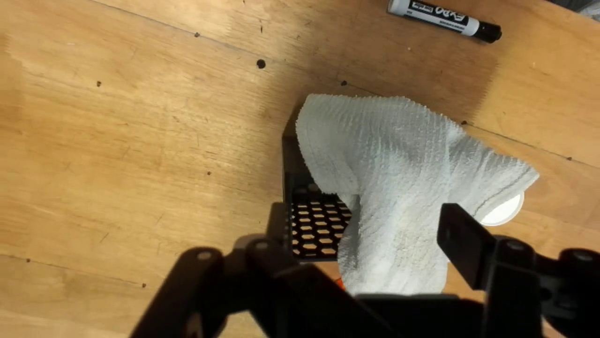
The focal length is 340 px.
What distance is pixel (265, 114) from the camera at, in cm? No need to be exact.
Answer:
37 cm
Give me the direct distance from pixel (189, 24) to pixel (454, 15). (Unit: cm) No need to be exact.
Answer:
26 cm
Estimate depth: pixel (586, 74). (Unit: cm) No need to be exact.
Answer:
38 cm
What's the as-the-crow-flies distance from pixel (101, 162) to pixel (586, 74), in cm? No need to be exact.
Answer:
55 cm
